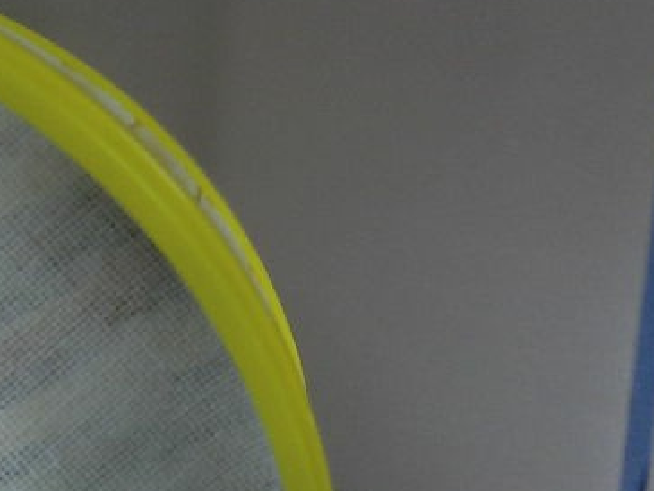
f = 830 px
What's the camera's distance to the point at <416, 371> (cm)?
27.9

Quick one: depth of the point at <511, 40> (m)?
0.271

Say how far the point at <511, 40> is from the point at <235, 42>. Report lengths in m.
0.088

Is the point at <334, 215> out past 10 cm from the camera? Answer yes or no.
yes

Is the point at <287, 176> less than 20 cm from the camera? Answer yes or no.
no

